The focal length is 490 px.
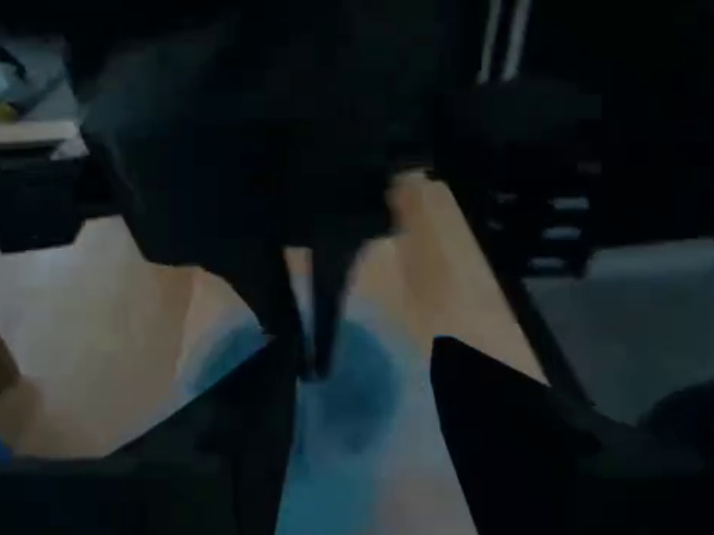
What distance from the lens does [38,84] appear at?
9.845ft

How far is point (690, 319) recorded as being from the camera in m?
1.37

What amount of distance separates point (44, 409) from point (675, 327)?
1.48 m

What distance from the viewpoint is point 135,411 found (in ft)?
0.99

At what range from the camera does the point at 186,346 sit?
1.138 feet

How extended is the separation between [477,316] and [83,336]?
0.985 feet

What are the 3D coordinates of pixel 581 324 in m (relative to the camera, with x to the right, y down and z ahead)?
(0.594, 0.153, 1.340)

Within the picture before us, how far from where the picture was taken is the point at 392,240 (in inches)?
17.76

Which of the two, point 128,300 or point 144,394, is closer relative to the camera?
point 144,394

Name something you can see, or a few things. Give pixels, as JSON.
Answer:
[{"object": "wrapped mug", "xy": [351, 391]}]

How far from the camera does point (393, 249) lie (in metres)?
0.44

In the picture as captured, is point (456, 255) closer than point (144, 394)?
No

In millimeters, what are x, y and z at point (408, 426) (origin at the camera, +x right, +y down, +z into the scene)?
(31, 97, 298)

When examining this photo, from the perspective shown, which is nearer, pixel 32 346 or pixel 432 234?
pixel 32 346

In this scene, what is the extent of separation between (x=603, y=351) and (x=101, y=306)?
122.7 cm

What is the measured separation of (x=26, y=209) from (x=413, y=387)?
9.71 inches

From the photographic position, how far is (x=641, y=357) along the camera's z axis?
125.7 cm

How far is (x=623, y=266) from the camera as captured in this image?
1.53 metres
